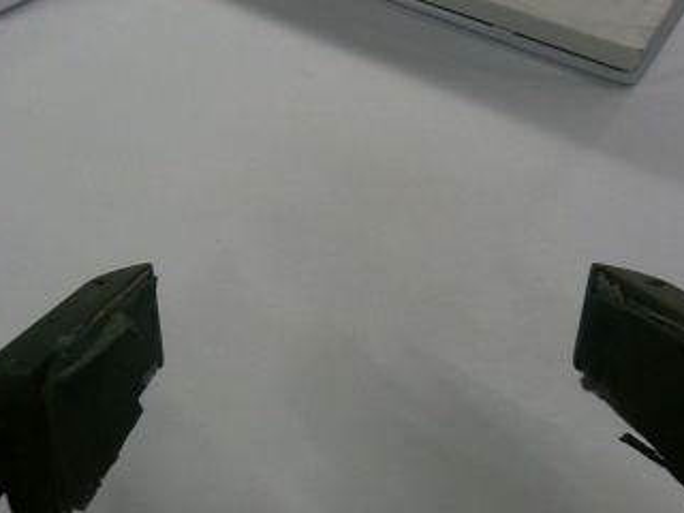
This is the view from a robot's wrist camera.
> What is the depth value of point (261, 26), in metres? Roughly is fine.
Estimated at 0.22 m.
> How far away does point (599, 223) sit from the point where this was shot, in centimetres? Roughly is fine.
16 cm.
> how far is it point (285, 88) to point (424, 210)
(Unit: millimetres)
86 mm
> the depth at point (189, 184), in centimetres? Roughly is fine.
Estimated at 17 cm.
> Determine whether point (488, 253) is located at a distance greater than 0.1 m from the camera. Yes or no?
Yes
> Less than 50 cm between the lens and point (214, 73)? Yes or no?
Yes
